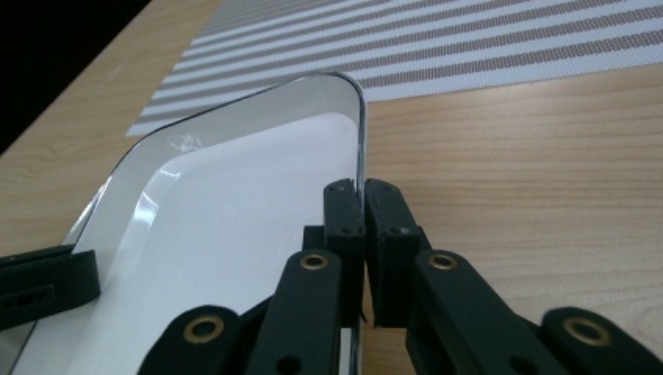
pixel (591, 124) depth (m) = 0.155
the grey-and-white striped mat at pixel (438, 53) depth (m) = 0.221
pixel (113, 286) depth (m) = 0.162
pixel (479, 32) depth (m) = 0.222
